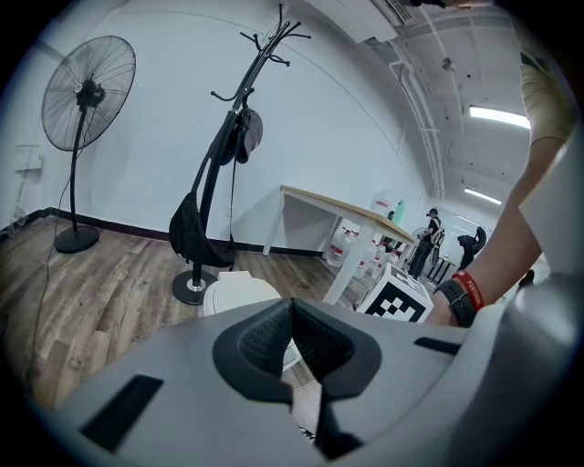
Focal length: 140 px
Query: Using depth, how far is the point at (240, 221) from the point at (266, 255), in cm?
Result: The distance is about 49.0 centimeters.
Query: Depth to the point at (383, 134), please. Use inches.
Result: Roughly 69.8 inches from the viewpoint.
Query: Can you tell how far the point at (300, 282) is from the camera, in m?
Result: I'd say 1.273 meters.
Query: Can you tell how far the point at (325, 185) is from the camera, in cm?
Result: Looks like 161.6 centimeters.
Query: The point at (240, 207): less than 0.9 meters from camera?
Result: No
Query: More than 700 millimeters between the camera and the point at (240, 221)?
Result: Yes
